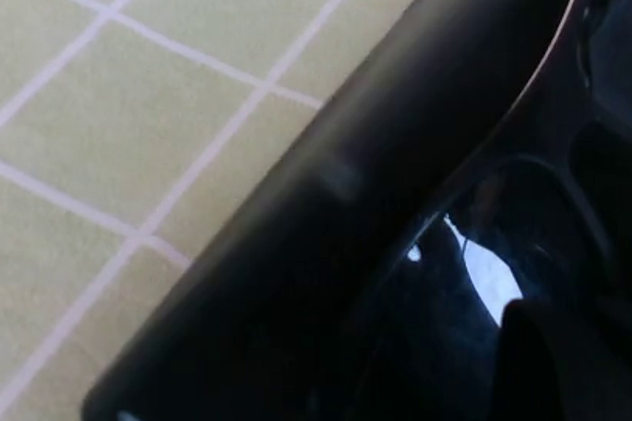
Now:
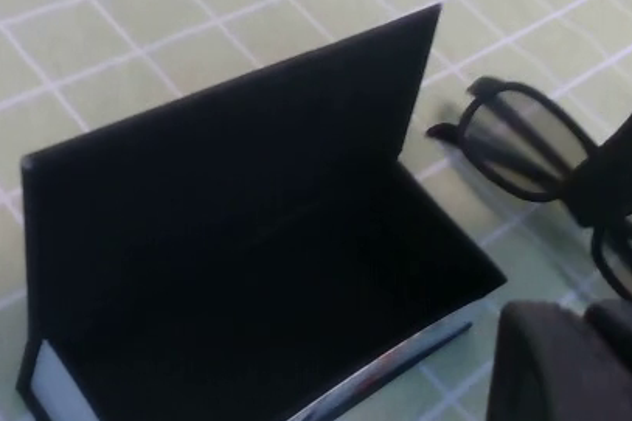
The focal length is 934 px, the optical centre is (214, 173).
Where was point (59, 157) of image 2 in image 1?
moved
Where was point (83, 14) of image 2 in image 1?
out of view
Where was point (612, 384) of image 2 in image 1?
on the gripper
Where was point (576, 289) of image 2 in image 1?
out of view
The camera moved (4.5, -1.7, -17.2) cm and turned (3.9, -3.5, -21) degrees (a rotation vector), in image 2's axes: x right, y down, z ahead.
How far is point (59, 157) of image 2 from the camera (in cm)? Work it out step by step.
Match in image 1: it moved, so can't triangulate
Depth ≈ 24.4 cm
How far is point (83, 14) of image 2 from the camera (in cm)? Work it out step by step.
Match in image 1: out of view, so can't triangulate
Depth ≈ 42.6 cm
